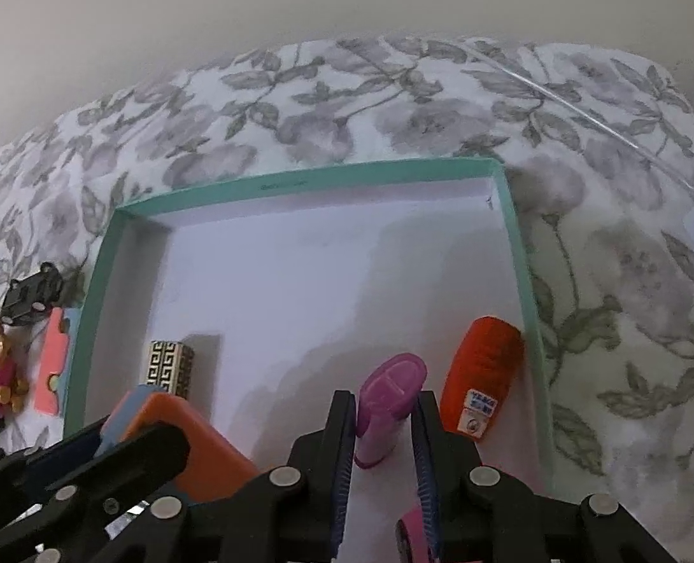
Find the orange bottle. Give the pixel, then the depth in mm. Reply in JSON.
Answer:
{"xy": [483, 376], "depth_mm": 146}

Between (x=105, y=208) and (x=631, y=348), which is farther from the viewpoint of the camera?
(x=105, y=208)

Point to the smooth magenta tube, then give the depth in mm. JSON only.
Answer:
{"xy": [388, 402], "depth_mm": 110}

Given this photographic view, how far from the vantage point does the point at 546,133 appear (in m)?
0.223

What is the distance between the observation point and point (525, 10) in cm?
26.1

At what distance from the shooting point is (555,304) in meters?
0.175

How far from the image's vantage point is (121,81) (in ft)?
1.160

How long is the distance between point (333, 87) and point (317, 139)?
0.060m

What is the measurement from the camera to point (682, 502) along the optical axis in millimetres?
115

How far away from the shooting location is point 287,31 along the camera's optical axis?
0.312 meters

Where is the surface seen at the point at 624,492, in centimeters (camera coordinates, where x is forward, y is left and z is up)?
(12.8, -12.6, -9.7)

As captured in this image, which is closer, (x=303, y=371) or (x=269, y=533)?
(x=269, y=533)

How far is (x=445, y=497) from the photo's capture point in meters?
0.071

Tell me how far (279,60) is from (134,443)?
320mm

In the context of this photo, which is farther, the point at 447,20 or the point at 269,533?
the point at 447,20

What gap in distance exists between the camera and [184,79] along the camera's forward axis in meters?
0.326

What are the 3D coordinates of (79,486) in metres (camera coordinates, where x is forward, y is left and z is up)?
(0.076, 0.073, -0.053)

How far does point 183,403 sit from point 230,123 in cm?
22.6

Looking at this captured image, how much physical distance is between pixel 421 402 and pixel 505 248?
110 millimetres
